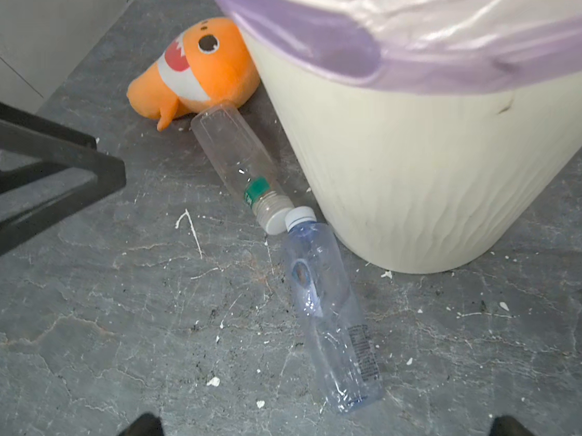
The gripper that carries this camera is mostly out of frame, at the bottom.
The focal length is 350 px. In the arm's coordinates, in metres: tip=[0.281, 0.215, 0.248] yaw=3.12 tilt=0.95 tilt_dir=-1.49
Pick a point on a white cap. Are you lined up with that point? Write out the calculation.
White cap: pixel (302, 214)
Spot straight below the gripper: (363, 423)
Gap right in the picture ≈ -0.050 m
Gap up in the picture ≈ 0.175 m
Picture right, in the arm's axes = (cos(yaw), sin(yaw)) = (cos(3.12), sin(3.12)) = (-1.000, 0.022)
Picture up, in the arm's axes = (-sin(yaw), cos(yaw)) = (-0.022, -1.000)
Move = gap right × picture right + gap up × picture up = -0.050 × (-1.000, 0.022) + 0.175 × (-0.022, -1.000) = (0.046, -0.176) m
New position = tip + move = (0.281, 0.215) + (0.046, -0.176) = (0.327, 0.039) m
Distance to move = √(0.046² + (-0.176)²) = 0.182 m
Lined up (within 0.02 m)? 0.182 ≥ 0.02, so no
